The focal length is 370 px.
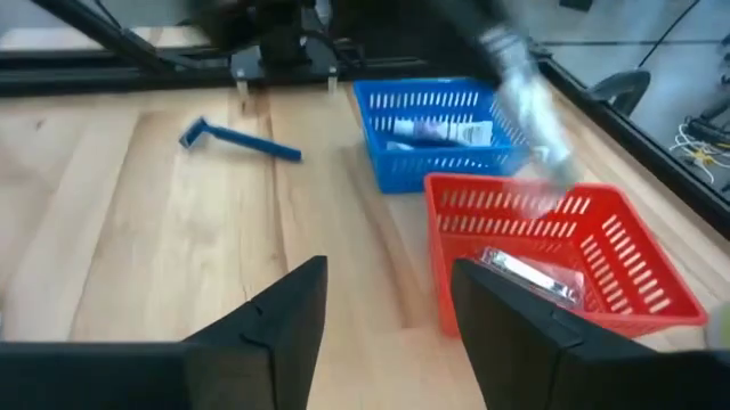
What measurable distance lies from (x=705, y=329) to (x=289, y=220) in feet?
1.052

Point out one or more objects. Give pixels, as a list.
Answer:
- blue tray (439, 165)

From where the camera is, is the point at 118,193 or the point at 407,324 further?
the point at 118,193

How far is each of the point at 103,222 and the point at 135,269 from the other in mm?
59

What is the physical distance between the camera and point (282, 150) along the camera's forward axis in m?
0.354

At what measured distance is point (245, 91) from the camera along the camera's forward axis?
426mm

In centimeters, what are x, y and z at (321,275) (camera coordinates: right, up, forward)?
(-1.0, -1.7, 9.3)

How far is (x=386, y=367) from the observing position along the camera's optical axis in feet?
0.758

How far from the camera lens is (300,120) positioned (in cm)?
40.6

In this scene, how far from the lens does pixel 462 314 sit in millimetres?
96

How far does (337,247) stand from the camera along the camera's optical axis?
0.958ft

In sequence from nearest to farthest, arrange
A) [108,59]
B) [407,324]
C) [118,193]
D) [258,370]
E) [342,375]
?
[258,370]
[342,375]
[407,324]
[118,193]
[108,59]

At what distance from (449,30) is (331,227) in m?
0.190

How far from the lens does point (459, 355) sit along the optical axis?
0.787 ft

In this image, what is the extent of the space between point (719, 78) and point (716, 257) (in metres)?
3.328

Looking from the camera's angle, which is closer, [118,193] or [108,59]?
[118,193]

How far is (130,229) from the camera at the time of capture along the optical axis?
0.946 ft

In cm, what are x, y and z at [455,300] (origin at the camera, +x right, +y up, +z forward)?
(2.6, -2.6, 10.1)
